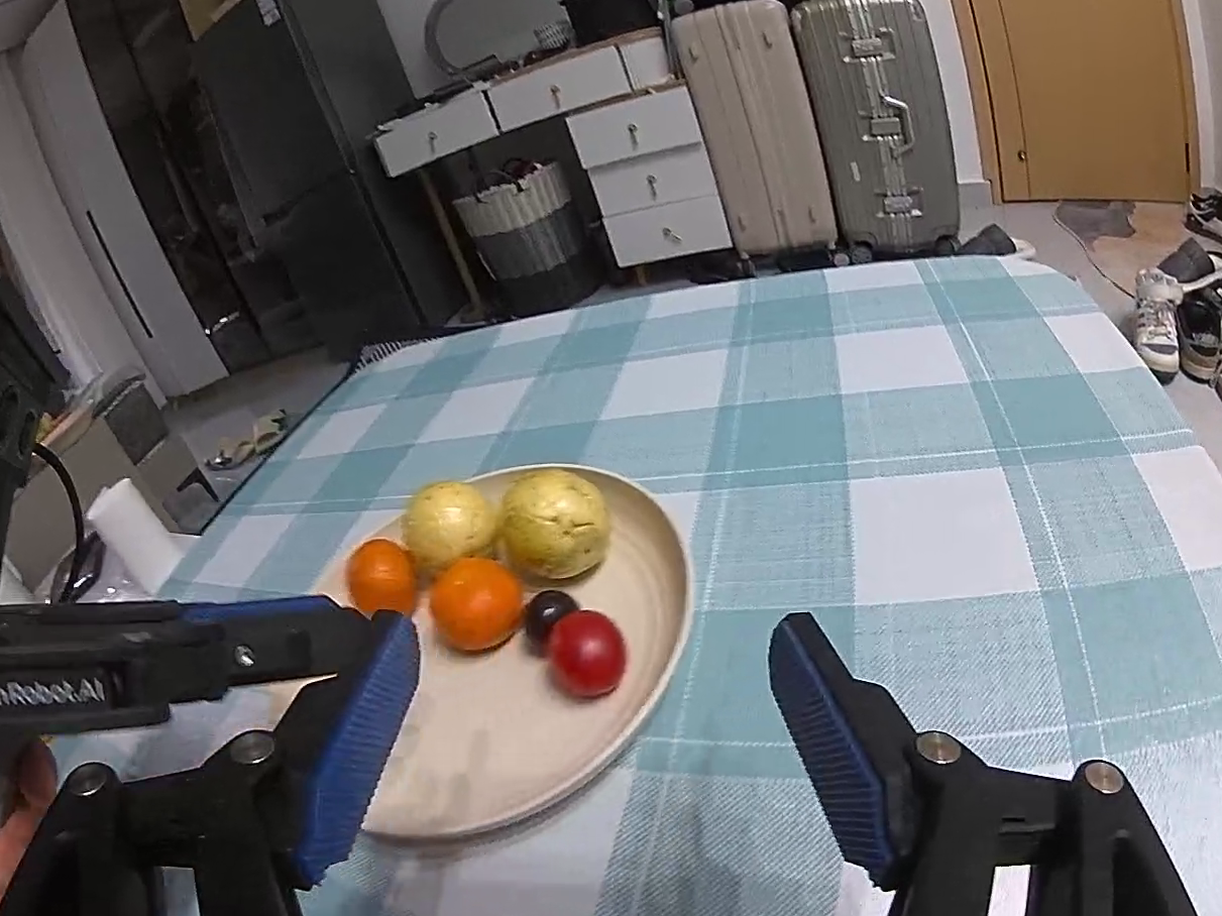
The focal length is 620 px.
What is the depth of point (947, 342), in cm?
34.0
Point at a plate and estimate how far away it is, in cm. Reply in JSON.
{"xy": [494, 743], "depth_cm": 21.8}
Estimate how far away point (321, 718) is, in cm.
8.2
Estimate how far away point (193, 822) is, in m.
0.060
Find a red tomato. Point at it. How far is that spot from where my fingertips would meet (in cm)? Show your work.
Where the fingertips would meet: at (599, 640), depth ≈ 12.9 cm
Red tomato: at (584, 644), depth ≈ 21.4 cm
Ahead = object depth - fingertip depth = 21.4 - 12.9 = 8.5 cm
Right of the fingertips ≈ -0.5 cm
Down from the fingertips ≈ 2.5 cm
Straight-line distance = √(ahead² + right² + down²) = √(8.5² + (-0.5)² + 2.5²) = 8.9 cm
